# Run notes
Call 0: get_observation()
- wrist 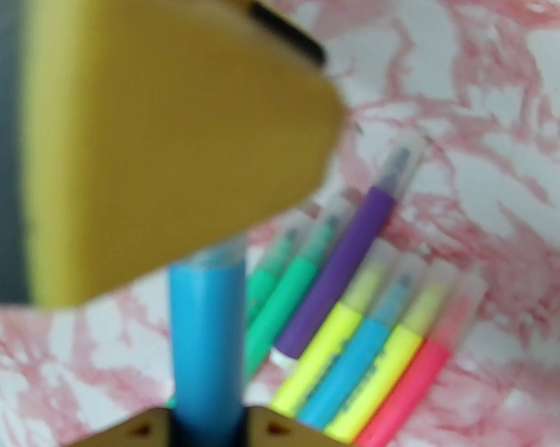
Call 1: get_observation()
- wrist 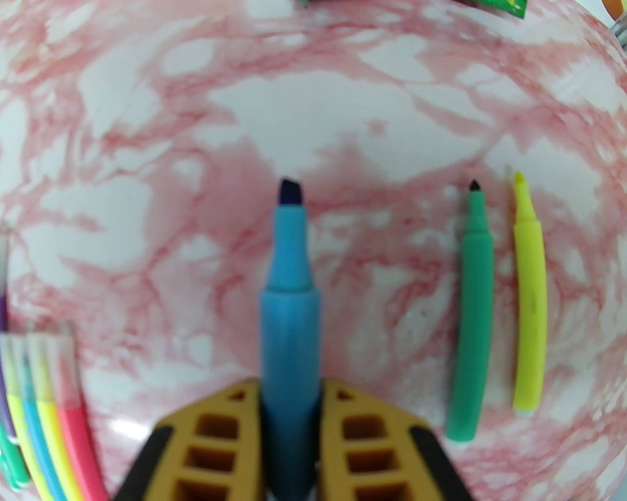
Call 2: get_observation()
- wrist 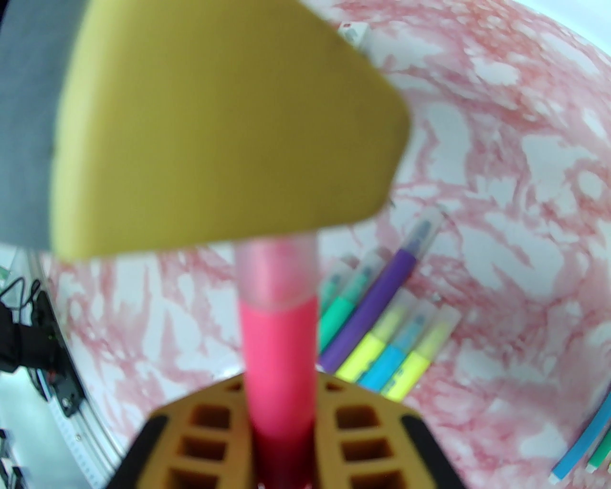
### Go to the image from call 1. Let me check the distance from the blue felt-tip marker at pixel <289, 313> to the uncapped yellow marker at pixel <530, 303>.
About 11.6 cm apart.

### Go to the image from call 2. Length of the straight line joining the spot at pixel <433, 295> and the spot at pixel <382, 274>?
Estimated: 3.8 cm.

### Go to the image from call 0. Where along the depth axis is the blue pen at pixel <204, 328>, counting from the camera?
Its depth is about 7.2 cm.

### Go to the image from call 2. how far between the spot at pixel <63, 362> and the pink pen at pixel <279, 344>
Estimated: 40.2 cm.

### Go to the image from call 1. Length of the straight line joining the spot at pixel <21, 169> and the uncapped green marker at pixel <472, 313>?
Estimated: 24.9 cm.

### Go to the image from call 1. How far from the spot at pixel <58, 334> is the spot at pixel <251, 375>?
Approximately 10.1 cm.

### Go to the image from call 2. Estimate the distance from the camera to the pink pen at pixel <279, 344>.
About 5.5 cm.

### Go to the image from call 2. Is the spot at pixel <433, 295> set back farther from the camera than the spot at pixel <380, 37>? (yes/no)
No.

